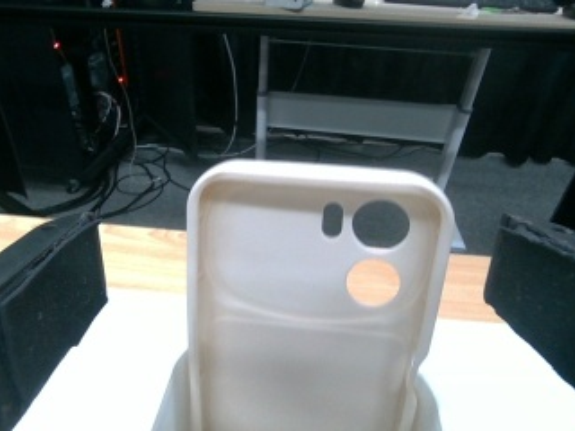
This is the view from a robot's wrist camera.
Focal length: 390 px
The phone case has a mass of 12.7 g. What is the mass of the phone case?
12.7 g
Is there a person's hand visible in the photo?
No, there is no hand visible in the photo.
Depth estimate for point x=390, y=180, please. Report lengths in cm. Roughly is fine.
12 centimetres.
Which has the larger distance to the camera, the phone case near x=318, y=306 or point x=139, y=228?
Point x=139, y=228.
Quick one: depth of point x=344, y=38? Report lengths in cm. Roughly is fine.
87 centimetres.
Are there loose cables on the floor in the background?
Yes, several cables are lying on the floor on the left side.
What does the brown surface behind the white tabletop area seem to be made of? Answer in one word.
Wood
